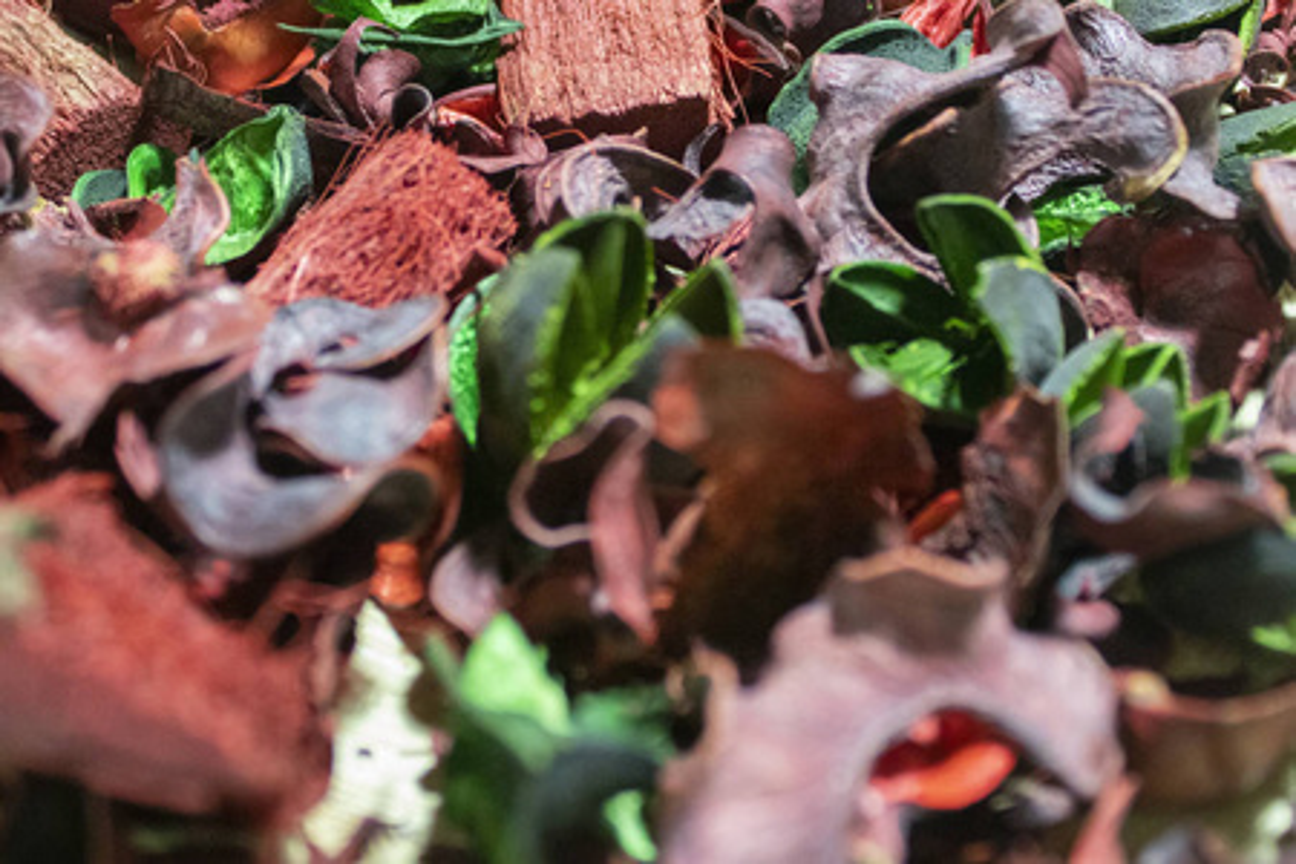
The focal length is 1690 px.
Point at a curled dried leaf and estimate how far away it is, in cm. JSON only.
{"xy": [781, 485], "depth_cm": 15.6}
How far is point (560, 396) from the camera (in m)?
0.166
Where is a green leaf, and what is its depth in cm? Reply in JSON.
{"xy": [522, 349], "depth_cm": 16.1}
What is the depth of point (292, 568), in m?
0.158
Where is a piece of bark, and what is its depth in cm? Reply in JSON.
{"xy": [393, 231], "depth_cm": 19.7}
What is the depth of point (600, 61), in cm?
22.8
